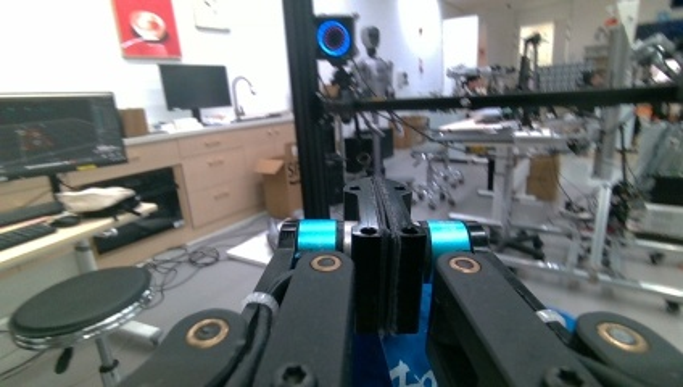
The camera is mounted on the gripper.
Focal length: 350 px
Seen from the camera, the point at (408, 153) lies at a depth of 4808 millimeters.
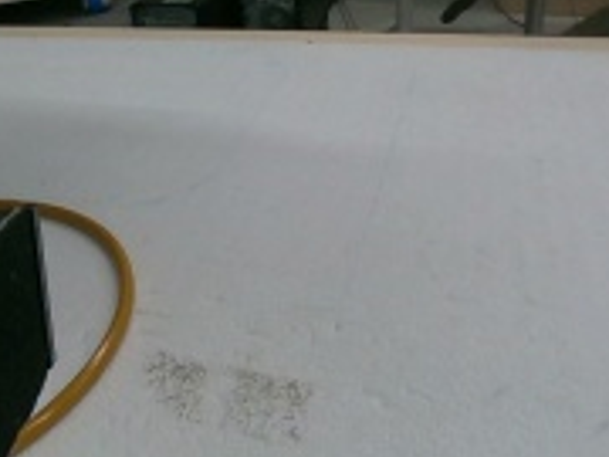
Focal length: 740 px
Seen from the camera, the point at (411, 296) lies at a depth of 241 millimeters.
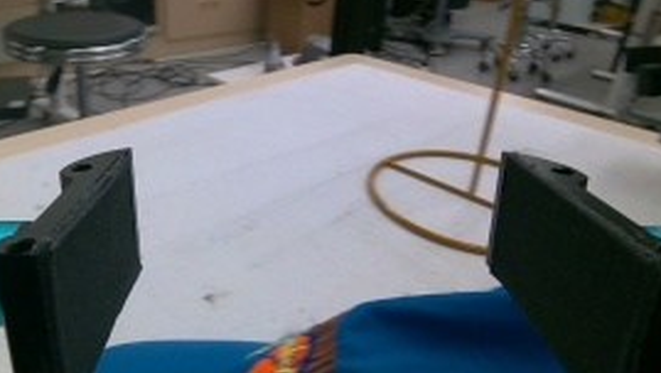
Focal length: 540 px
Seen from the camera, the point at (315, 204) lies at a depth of 405 millimeters.
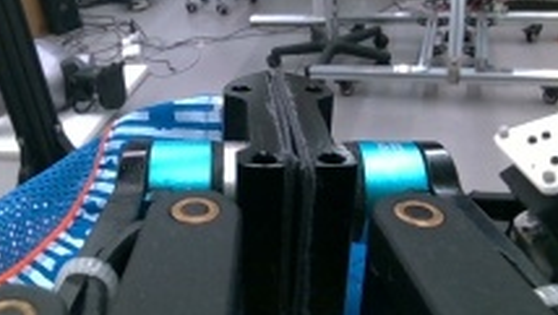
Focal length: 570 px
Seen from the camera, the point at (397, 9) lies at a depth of 2601 millimeters.
